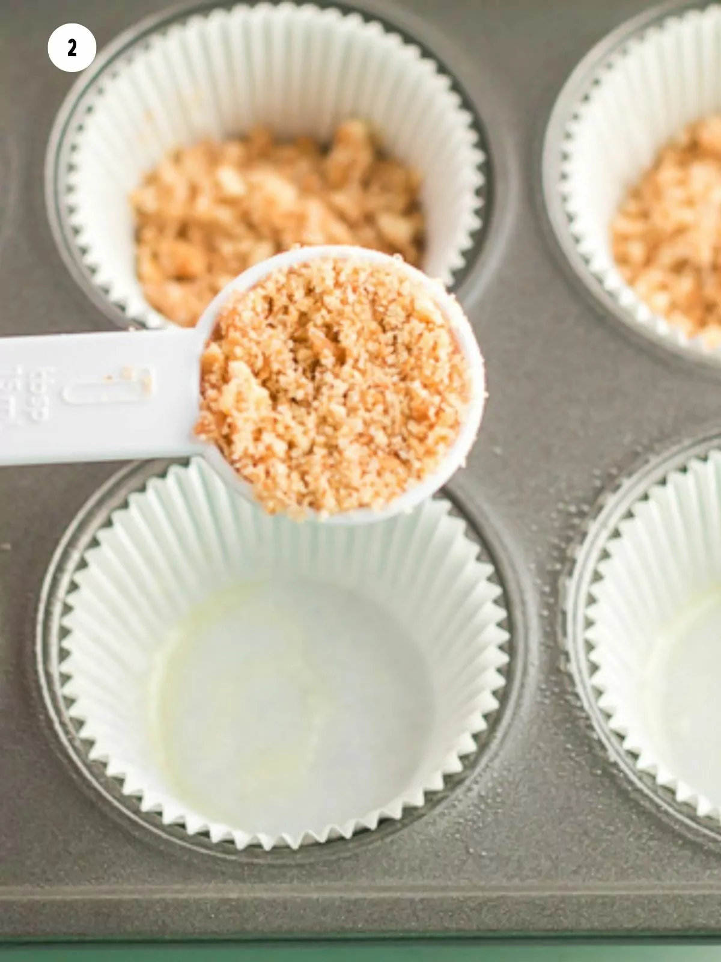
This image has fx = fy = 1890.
The white paper liner located at (280, 663) from pixel (60, 135), distance? 9.5 cm
How far into the scene is the white paper liner located at (280, 663), counting from the camera? 30.1 cm
What's the additional depth of pixel (574, 159) compared with the crumbs in measuring spoon located at (333, 387)? 5.7 cm
How far away from the viewer does pixel (432, 796) sit? 26.8 cm
Which object, pixel (60, 135) or pixel (46, 415), has more distance to the camera? Pixel (60, 135)
How distant is pixel (574, 159) from the crumbs in measuring spoon located at (333, 387)? 8.0 cm
